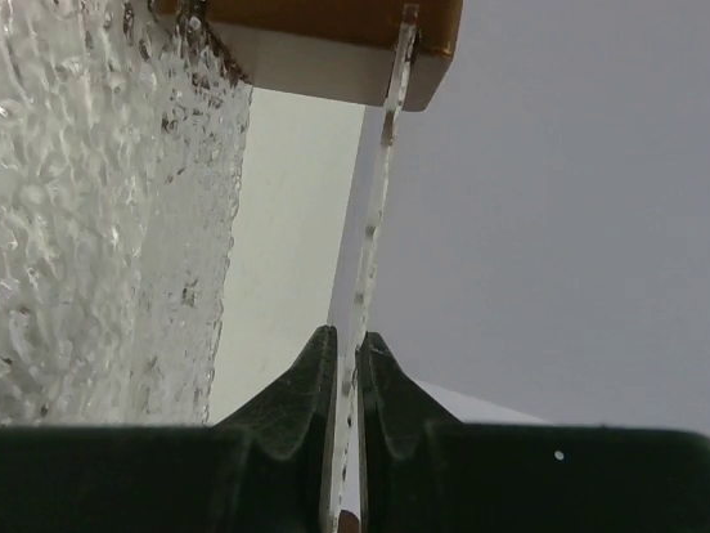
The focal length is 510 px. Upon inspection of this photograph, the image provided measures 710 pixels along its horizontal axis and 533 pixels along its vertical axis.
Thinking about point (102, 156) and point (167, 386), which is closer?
point (102, 156)

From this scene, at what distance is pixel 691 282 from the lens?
593 mm

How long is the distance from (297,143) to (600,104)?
0.36m

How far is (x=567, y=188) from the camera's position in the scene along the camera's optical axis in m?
0.57

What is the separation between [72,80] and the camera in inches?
4.66

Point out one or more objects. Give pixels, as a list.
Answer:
- small rack [377,215]
- clear textured tray [63,201]

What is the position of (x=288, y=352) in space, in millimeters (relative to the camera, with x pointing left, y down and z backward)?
(64, 83, -488)

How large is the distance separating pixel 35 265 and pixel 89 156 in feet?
0.10

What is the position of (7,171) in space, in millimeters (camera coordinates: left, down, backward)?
(74, -20, -107)

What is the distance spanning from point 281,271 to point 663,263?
469 mm

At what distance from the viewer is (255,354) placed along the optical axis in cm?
37.2

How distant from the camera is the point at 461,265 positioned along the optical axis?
0.67 m

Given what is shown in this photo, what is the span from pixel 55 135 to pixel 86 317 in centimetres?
5.5

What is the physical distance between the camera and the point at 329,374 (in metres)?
0.11

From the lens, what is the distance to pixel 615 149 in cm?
53.6

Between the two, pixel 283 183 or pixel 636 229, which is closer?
pixel 283 183

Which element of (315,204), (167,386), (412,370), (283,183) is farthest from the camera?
(412,370)

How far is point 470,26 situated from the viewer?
510 mm
